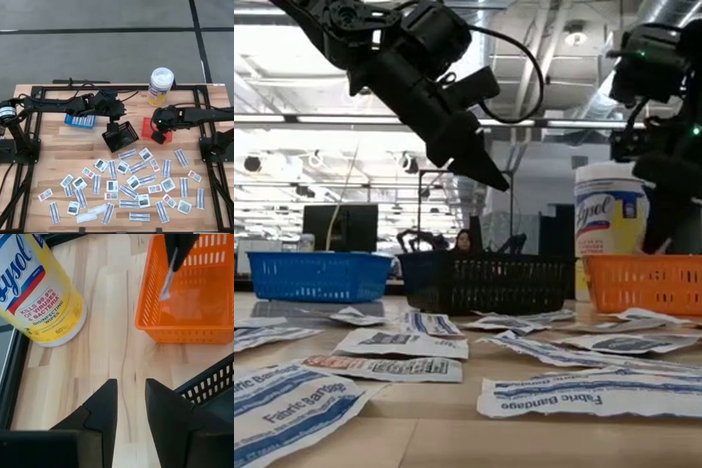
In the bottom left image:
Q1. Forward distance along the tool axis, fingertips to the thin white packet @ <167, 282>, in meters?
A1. Along the tool axis, the thin white packet @ <167, 282> sits beyond the tool tip by 0.166 meters.

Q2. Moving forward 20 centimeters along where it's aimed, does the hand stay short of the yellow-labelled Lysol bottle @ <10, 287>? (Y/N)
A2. N

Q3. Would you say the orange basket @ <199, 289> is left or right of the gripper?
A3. Measured against the claw, the orange basket @ <199, 289> lies right.

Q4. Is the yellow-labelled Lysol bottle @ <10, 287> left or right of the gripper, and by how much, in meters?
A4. The lateral shift required before the jaws line up with the yellow-labelled Lysol bottle @ <10, 287> is 0.122 meters to the left.

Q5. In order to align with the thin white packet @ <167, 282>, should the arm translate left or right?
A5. To grasp the thin white packet @ <167, 282>, the jaws have to slide right.

